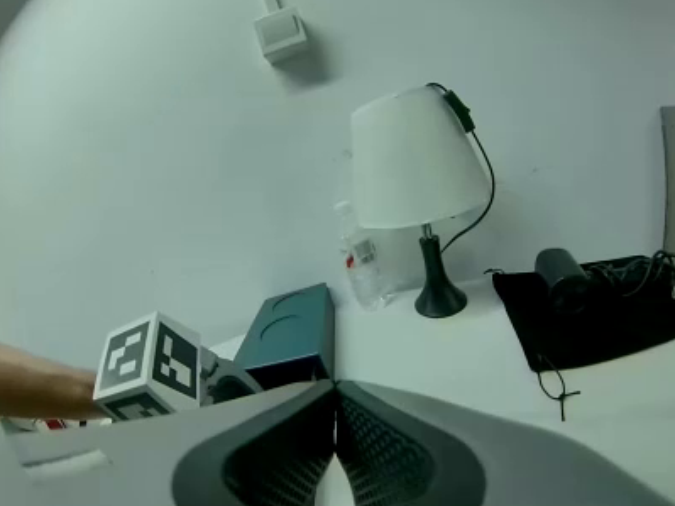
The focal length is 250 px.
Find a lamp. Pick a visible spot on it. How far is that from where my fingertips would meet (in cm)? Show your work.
Where the fingertips would meet: at (324, 375), depth: about 10.7 cm
Lamp: at (413, 156), depth: about 30.1 cm
Forward = object depth - fingertip depth = 30.1 - 10.7 = 19.4 cm
Right of the fingertips: about 9.9 cm
Down from the fingertips: about -17.7 cm
Total distance = sqrt(forward^2 + right^2 + down^2) = sqrt(19.4^2 + 9.9^2 + (-17.7)^2) = 28.1 cm
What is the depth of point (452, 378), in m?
0.306
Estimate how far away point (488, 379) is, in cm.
28.0
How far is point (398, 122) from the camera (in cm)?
29.7
